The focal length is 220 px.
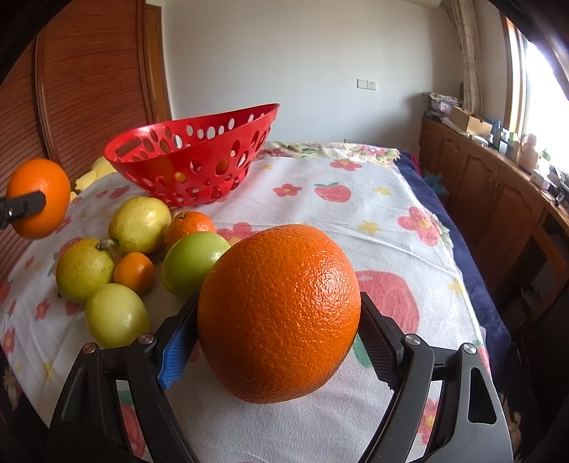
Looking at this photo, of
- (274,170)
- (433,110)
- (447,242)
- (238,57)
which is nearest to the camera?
(274,170)

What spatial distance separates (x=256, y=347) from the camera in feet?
0.222

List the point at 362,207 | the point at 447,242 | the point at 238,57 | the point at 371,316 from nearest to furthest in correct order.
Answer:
the point at 371,316, the point at 362,207, the point at 447,242, the point at 238,57

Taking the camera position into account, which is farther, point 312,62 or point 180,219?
point 312,62

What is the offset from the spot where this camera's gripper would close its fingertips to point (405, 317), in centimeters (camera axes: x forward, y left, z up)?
(0.5, -9.2, -2.4)

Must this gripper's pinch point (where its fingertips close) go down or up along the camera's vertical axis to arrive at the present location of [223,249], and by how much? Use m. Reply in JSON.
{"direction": "up", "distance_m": 0.027}

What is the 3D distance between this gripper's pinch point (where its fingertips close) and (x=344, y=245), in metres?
0.095

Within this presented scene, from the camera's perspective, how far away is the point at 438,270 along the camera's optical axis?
16.4cm

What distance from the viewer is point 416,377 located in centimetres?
4.7

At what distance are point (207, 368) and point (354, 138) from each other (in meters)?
2.145

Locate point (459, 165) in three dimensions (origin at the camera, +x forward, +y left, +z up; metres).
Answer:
(1.075, -1.252, 0.488)

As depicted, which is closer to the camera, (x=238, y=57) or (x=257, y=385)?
(x=257, y=385)

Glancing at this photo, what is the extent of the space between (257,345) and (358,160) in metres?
1.198

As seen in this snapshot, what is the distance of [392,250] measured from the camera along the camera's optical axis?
0.188 m

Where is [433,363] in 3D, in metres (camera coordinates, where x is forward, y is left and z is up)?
(0.051, -0.053, -0.044)

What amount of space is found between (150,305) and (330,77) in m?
2.061

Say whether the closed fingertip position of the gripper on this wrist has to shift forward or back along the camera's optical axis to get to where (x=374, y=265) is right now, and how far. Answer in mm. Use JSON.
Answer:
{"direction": "forward", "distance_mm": 46}

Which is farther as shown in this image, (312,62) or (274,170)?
(312,62)

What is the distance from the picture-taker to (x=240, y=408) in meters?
0.095

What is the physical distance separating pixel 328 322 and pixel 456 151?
1723mm

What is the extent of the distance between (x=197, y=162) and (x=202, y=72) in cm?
217.3

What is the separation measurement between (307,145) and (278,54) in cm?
107.9

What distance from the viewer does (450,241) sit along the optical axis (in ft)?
1.841

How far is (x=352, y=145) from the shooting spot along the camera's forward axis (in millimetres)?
1199

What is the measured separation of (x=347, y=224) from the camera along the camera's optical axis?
0.221 meters

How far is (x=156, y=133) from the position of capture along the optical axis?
1.002ft

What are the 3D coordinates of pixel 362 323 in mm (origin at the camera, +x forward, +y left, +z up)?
(93, -40, -42)
